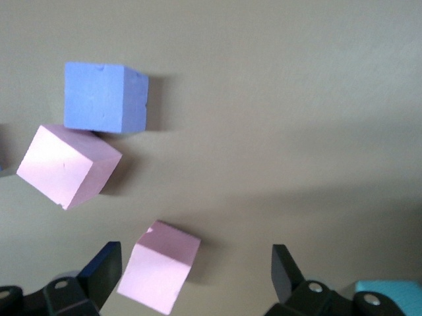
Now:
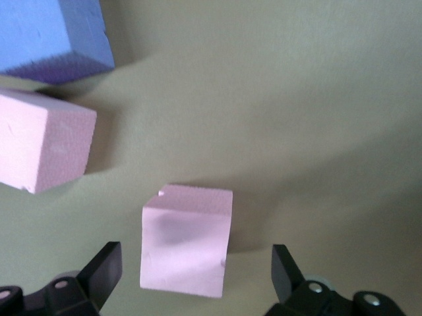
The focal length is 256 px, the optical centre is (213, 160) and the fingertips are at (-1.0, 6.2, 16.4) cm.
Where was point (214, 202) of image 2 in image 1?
[184, 248]
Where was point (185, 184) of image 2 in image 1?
[169, 224]
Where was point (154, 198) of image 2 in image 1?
[144, 234]
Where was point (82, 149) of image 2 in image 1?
[104, 179]
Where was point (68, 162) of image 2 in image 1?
[92, 188]
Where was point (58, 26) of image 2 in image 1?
[117, 116]
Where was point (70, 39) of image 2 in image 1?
[122, 125]
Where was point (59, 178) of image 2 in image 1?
[83, 198]
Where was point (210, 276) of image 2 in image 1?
[165, 299]
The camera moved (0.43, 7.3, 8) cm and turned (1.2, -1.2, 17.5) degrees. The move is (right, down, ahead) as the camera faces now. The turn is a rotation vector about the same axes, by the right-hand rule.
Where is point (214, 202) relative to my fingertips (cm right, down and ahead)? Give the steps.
Match in image 1: (184, 248)
Lens distortion: small
With the camera's turn undone = (184, 248) rotated by (-1.2, 1.2, -17.5) degrees = (218, 258)
Disparity in y = 258 − 202 = 56 px
Pixels from centre = 258 − 160 = 98 px
Depth = (focal length × move down − pixels from centre × move ahead) / disparity = (256 × 7.3 − 98 × 8) / 56 = (1868.8 − 784) / 56 = 1084.8 / 56 = 19.4 cm
Right of the camera = (x − centre x) × depth / focal length = (214 − 213) × 19.4 / 256 = 0.1 cm
Down from the camera = (y − centre y) × depth / focal length = (202 − 160) × 19.4 / 256 = 3.2 cm
Offset = (right, down, depth) − fingertips = (0.1, 3.2, 19.4) − (-1.0, 6.2, 16.4) = (1.1, -3.0, 3.0) cm
Between the fingers? no
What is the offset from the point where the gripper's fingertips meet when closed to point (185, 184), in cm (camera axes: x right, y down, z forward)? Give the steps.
Match in image 1: (169, 224)
Lens distortion: small
With the camera's turn undone = (169, 224) rotated by (-1.2, 1.2, -17.5) degrees = (196, 239)
Disparity in y = 239 − 184 = 55 px
Pixels from centre = 239 − 160 = 79 px
Depth = (focal length × move down − pixels from centre × move ahead) / disparity = (256 × 7.3 − 79 × 8) / 55 = (1868.8 − 632) / 55 = 1236.8 / 55 = 22.5 cm
Right of the camera = (x − centre x) × depth / focal length = (185 − 213) × 22.5 / 256 = -2.5 cm
Down from the camera = (y − centre y) × depth / focal length = (184 − 160) × 22.5 / 256 = 2.1 cm
Offset = (right, down, depth) − fingertips = (-2.5, 2.1, 22.5) − (-1.0, 6.2, 16.4) = (-1.5, -4.1, 6.1) cm
Between the fingers? no
